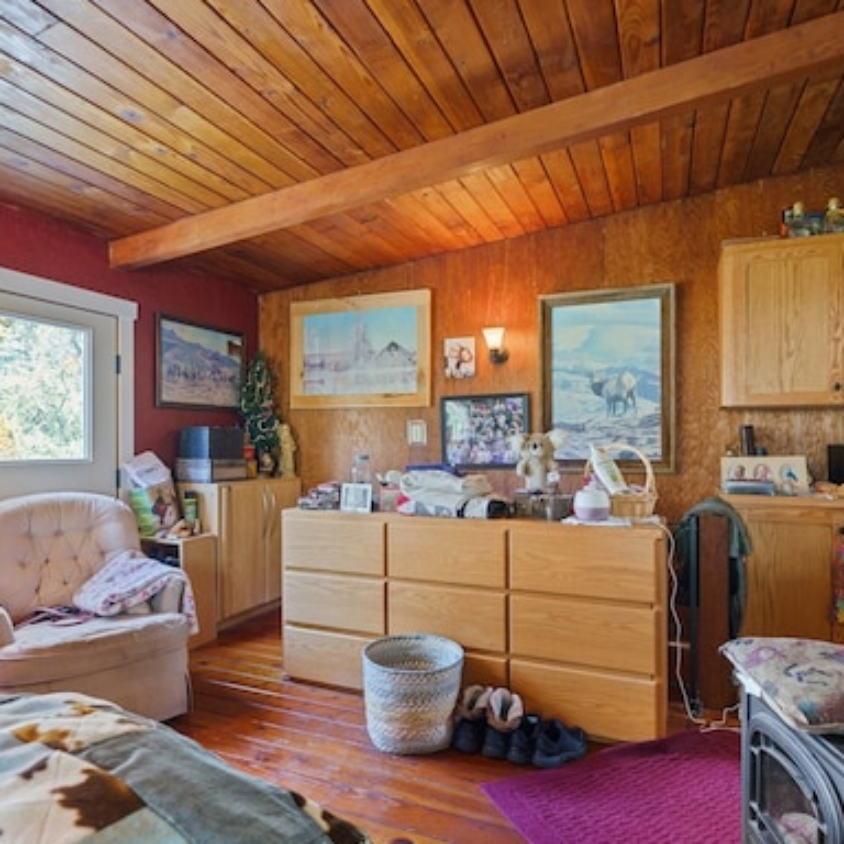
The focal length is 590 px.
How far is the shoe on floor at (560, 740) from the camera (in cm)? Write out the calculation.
Edge pixels: (534, 743), (587, 743)
Physical size ≈ 20.3 cm
Size in pixels = 587 − 534 = 53 px
Distance = focal length × physical size / size in pixels = 590 × 20.3 / 53 = 226.0 cm
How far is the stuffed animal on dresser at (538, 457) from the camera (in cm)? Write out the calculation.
Edge pixels: (538, 432), (538, 492)
Physical size ≈ 27.1 cm
Size in pixels = 492 − 432 = 60 px
Distance = focal length × physical size / size in pixels = 590 × 27.1 / 60 = 266.5 cm
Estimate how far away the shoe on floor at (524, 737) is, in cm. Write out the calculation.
Edge pixels: (526, 715), (519, 765)
Physical size ≈ 19.1 cm
Size in pixels = √((526 − 519)² + (765 − 715)²) = 50 px
Distance = focal length × physical size / size in pixels = 590 × 19.1 / 50 = 225.4 cm
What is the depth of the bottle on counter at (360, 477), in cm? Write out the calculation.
Edge pixels: (371, 456), (371, 509)
Physical size ≈ 34.8 cm
Size in pixels = 509 − 456 = 53 px
Distance = focal length × physical size / size in pixels = 590 × 34.8 / 53 = 387.4 cm
